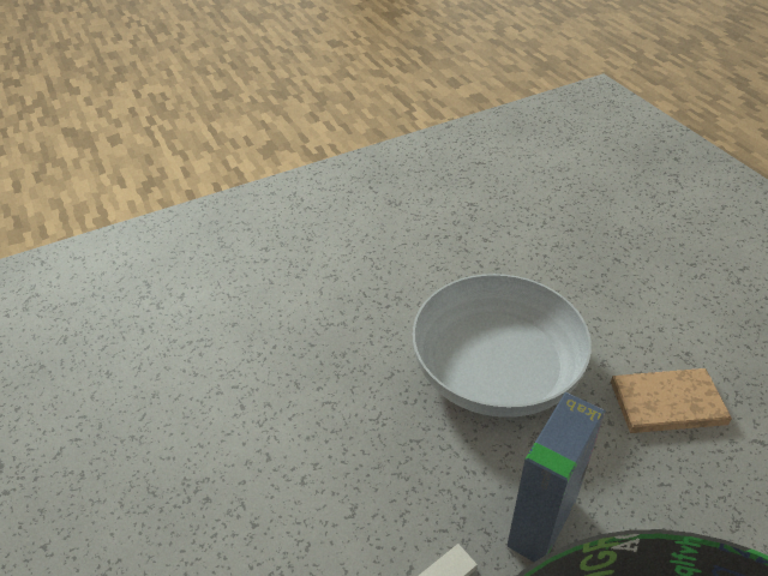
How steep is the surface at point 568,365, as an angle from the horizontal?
roughly 41 degrees
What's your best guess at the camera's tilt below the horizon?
roughly 45 degrees
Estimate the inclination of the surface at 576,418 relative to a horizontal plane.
roughly 0 degrees
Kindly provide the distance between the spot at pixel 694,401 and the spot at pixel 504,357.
roughly 10.1 cm
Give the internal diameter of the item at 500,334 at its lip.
roughly 9.2 cm
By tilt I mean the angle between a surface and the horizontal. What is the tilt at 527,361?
roughly 0 degrees
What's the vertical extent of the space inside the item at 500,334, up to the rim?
roughly 2.1 cm
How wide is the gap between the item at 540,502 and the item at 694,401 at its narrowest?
roughly 5.1 cm
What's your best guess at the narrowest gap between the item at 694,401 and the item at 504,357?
roughly 2.0 cm
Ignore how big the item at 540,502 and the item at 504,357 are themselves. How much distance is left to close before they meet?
roughly 2.8 cm
